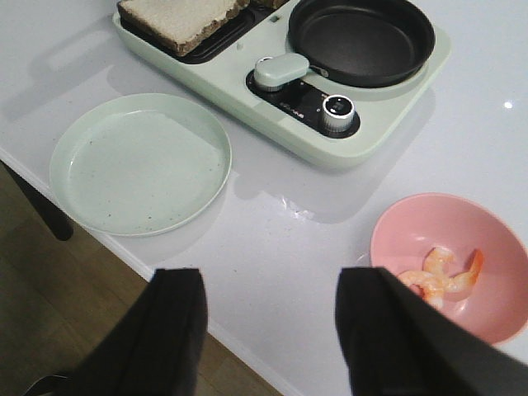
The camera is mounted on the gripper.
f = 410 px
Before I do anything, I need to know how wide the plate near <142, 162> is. 7.3 inches.
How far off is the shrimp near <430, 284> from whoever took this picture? 14.4 inches.
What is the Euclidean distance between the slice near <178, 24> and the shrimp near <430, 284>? 14.9 inches.
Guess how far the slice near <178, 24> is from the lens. 18.2 inches.
